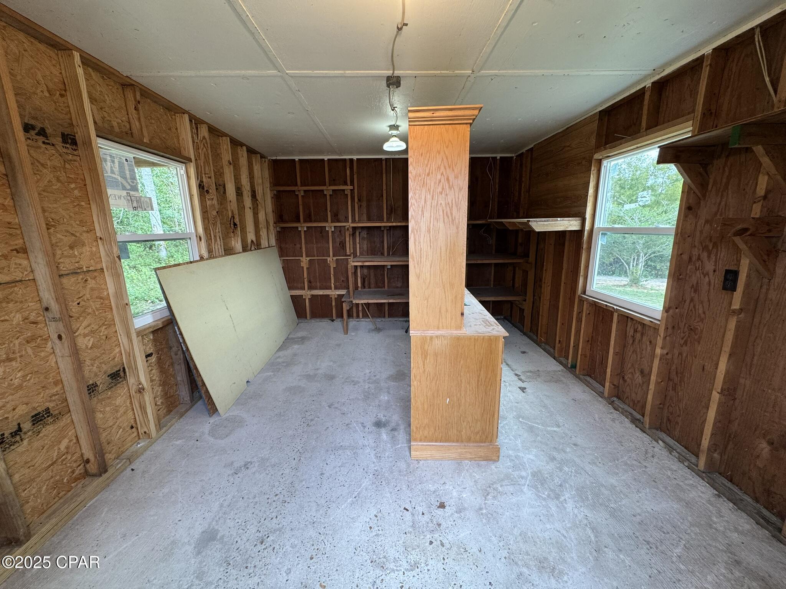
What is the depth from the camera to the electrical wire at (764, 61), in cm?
151.6
